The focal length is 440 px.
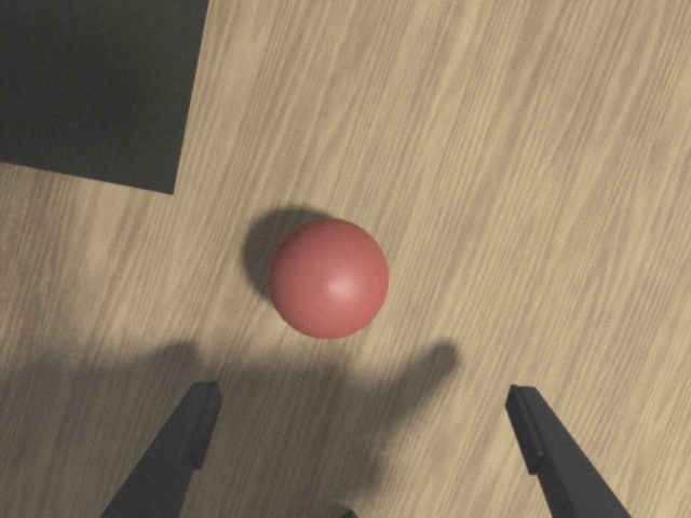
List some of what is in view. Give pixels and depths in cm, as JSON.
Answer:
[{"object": "box", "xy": [98, 86], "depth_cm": 11.2}, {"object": "ball", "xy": [327, 278], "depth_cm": 13.4}]

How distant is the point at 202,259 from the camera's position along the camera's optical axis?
17.6cm

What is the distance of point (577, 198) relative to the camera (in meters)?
0.175

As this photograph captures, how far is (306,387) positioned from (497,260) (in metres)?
0.093

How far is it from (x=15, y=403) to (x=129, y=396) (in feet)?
0.153

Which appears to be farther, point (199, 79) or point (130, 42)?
point (199, 79)

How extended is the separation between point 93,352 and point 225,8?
0.481 feet

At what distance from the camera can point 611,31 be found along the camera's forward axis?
170 millimetres

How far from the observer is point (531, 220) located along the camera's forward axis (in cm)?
17.5

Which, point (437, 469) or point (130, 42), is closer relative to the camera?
point (130, 42)

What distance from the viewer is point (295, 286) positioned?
0.446 feet

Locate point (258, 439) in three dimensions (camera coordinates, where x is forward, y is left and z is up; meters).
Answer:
(0.181, 0.036, -0.075)

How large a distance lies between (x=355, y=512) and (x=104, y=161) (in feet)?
0.536

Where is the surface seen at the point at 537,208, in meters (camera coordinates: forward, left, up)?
(0.175, -0.077, 0.020)

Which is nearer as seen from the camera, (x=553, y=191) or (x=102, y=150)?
(x=102, y=150)

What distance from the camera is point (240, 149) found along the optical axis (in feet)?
0.567

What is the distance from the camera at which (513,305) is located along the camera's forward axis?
17.8cm

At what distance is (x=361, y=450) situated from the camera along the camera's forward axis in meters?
0.182
